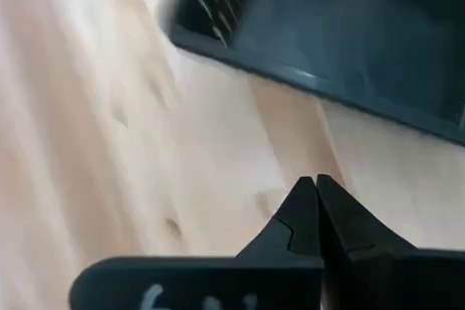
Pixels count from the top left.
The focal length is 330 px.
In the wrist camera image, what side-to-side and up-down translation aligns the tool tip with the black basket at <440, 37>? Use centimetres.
8.4 right; 4.3 up
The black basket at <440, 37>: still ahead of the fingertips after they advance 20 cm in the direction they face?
No.
